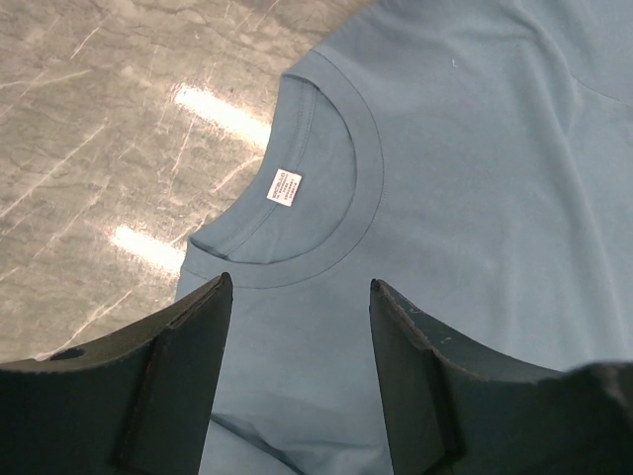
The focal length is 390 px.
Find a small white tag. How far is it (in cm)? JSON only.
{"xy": [282, 192], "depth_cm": 31.3}
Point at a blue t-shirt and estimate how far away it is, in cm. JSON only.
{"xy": [456, 133], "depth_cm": 32.0}
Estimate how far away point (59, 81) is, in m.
0.283
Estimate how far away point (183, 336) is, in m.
0.097
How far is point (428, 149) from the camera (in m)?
0.320
